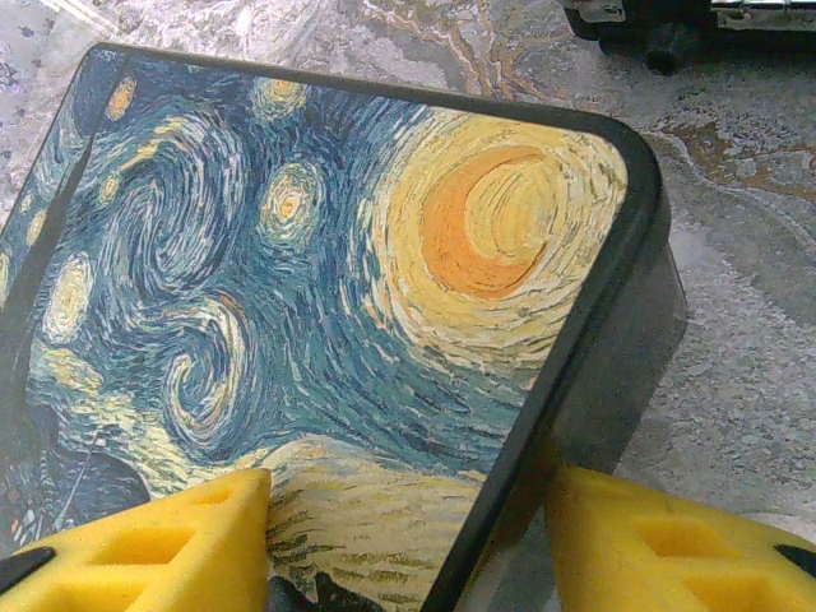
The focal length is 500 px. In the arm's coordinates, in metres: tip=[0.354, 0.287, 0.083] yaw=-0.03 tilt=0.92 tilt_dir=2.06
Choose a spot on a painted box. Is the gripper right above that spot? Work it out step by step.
Painted box: at (332, 255)
Spot straight below the gripper: (415, 495)
Gap right in the picture ~ -0.009 m
Gap up in the picture ~ 0.046 m
Picture right, in the arm's axes = (cos(yaw), sin(yaw)) = (cos(-0.03), sin(-0.03)) = (1.000, -0.030)
Picture up, in the arm's axes = (-sin(yaw), cos(yaw)) = (0.030, 1.000)
Move = gap right * picture right + gap up * picture up = -0.009 * (1.000, -0.030) + 0.046 * (0.030, 1.000) = (-0.008, 0.046) m
Target = tip + move = (0.354, 0.287) + (-0.008, 0.046) = (0.346, 0.333) m
Length of the move = sqrt((-0.008)**2 + 0.046**2) = 0.047 m
Lined up (within 0.02 m)? 0.047 >= 0.02, so no
